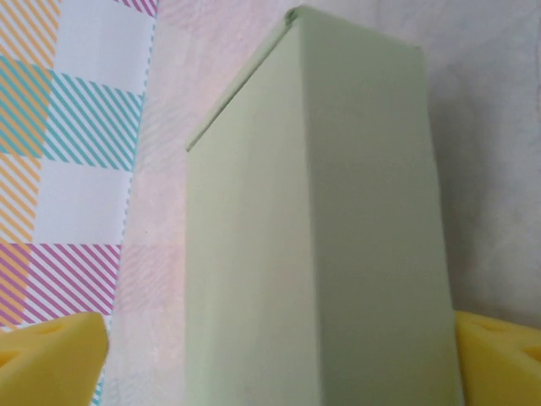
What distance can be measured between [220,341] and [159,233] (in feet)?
0.620

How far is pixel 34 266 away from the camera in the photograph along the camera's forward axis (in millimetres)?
341

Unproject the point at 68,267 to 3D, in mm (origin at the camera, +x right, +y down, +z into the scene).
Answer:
(-217, 70, 361)

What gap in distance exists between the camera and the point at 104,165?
1.199 feet

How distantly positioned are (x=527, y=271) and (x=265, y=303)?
7.0cm

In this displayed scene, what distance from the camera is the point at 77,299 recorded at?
0.372m

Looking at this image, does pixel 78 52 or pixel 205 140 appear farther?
pixel 78 52

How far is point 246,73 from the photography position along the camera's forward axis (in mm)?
99

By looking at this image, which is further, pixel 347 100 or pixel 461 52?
pixel 461 52

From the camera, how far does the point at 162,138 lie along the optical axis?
0.291 meters

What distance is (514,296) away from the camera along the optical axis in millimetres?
89

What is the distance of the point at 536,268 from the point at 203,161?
0.112 meters

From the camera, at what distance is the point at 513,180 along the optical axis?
9.1 centimetres

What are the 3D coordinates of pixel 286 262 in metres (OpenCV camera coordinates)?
(0.005, 0.013, 0.076)

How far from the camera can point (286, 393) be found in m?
0.072

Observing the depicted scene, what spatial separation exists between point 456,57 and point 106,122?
1.143 feet

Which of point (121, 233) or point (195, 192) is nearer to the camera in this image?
point (195, 192)

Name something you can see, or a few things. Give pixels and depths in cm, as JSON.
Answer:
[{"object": "pale-green paper box", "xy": [314, 219], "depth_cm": 6.9}]
